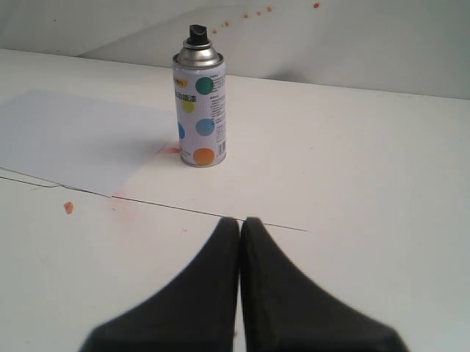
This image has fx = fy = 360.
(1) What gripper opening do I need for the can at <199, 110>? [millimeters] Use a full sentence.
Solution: For the can at <199, 110>, the width is 58 millimeters.
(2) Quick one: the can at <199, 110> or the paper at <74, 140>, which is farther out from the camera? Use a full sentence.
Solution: Of the pair the paper at <74, 140> and the can at <199, 110>, the one farther out is the paper.
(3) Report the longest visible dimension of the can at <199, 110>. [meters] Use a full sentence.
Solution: The actual length of the can at <199, 110> is close to 0.168 meters.
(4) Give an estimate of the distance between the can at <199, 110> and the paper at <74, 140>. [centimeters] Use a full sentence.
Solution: From the can at <199, 110> to the paper at <74, 140> it is 21.1 centimeters.
